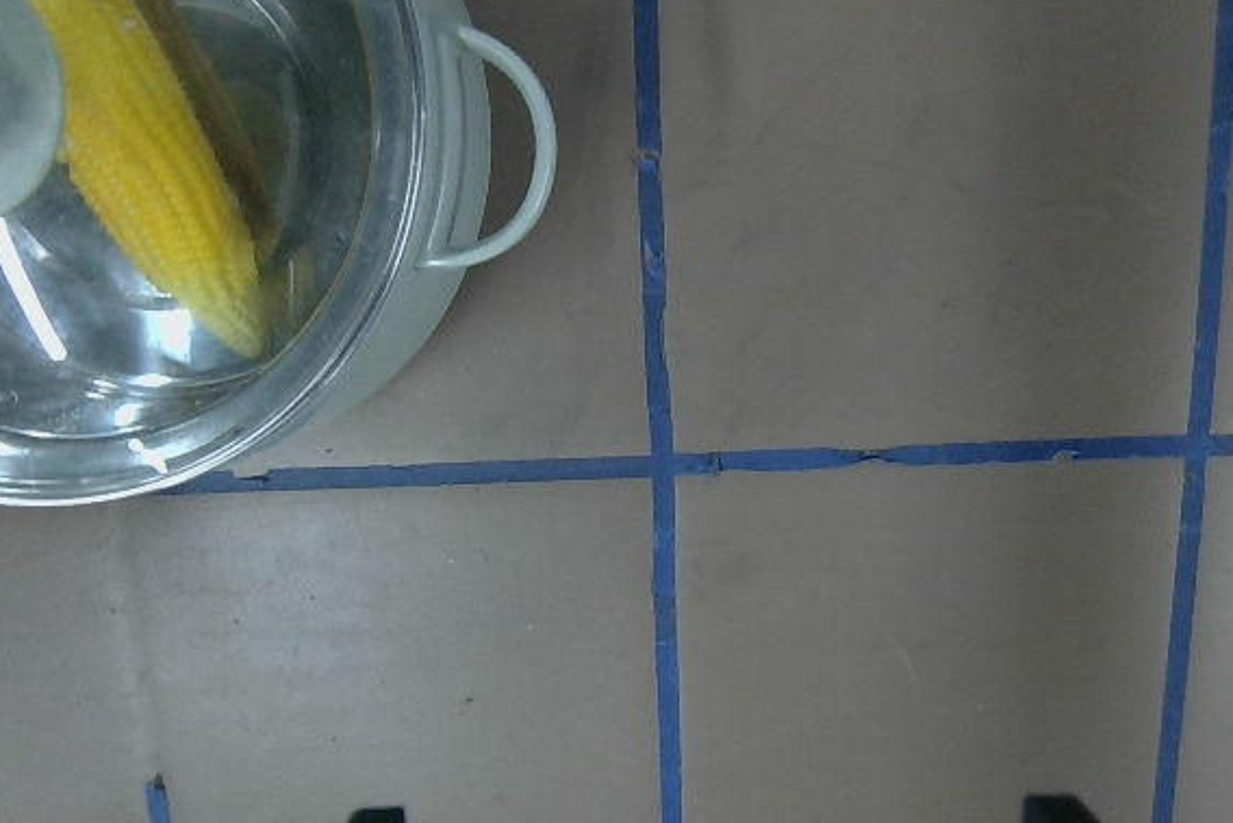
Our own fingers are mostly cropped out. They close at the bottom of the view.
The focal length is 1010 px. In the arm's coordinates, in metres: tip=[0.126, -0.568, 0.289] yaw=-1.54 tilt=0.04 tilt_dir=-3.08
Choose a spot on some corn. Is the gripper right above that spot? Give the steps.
Corn: pixel (155, 133)
Where the gripper would land: (661, 488)
Gap right in the picture ~ -0.165 m
Gap up in the picture ~ 0.140 m
Picture right, in the arm's axes = (cos(yaw), sin(yaw)) = (cos(-1.54), sin(-1.54)) = (0.031, -1.000)
Picture up, in the arm's axes = (-sin(yaw), cos(yaw)) = (1.000, 0.031)
Move = gap right * picture right + gap up * picture up = -0.165 * (0.031, -1.000) + 0.140 * (1.000, 0.031) = (0.135, 0.169) m
Target = tip + move = (0.126, -0.568) + (0.135, 0.169) = (0.261, -0.399) m
Length of the move = sqrt(0.135**2 + 0.169**2) = 0.216 m
Lined up (within 0.02 m)? 0.216 >= 0.02, so no
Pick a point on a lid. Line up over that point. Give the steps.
Lid: pixel (68, 361)
Where the gripper would land: (661, 488)
Gap right in the picture ~ -0.220 m
Gap up in the picture ~ 0.065 m
Picture right, in the arm's axes = (cos(yaw), sin(yaw)) = (cos(-1.54), sin(-1.54)) = (0.031, -1.000)
Picture up, in the arm's axes = (-sin(yaw), cos(yaw)) = (1.000, 0.031)
Move = gap right * picture right + gap up * picture up = -0.220 * (0.031, -1.000) + 0.065 * (1.000, 0.031) = (0.058, 0.222) m
Target = tip + move = (0.126, -0.568) + (0.058, 0.222) = (0.184, -0.346) m
Length of the move = sqrt(0.058**2 + 0.222**2) = 0.229 m
Already lined up (within 0.02 m)? 0.229 >= 0.02, so no
